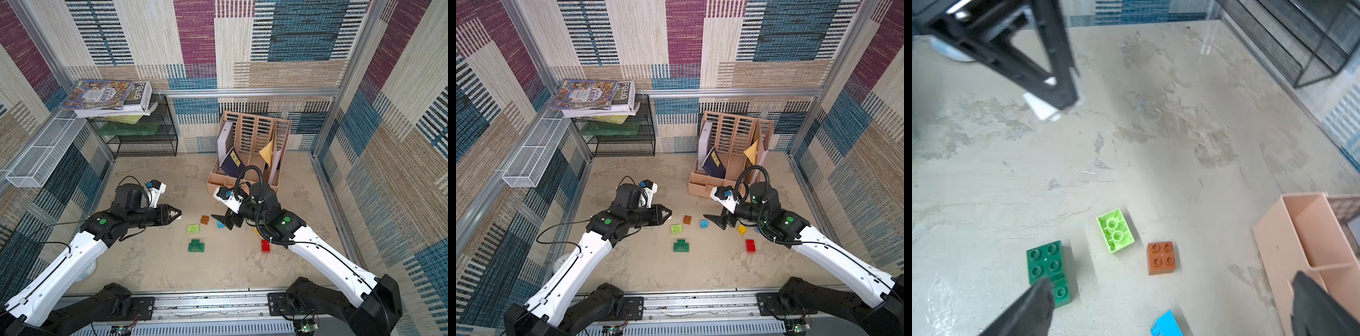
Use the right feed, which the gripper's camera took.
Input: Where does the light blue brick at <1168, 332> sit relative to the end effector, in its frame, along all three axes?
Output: left by 0.6 cm, down by 19.8 cm, forward by 10.6 cm
